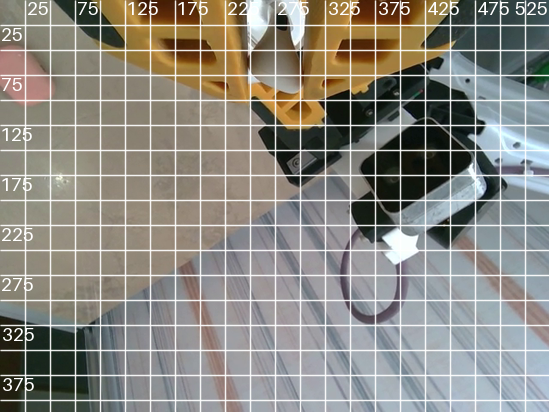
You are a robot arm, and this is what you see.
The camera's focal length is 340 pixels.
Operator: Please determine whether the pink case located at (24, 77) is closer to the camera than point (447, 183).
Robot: Nope.
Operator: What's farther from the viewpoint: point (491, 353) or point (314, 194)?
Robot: Point (314, 194), by depth.
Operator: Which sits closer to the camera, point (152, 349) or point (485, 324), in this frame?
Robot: Point (485, 324) is nearer.
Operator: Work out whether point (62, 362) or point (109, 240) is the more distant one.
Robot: Point (62, 362) is further.
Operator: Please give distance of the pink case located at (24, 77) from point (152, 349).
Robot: About 58.3 cm.
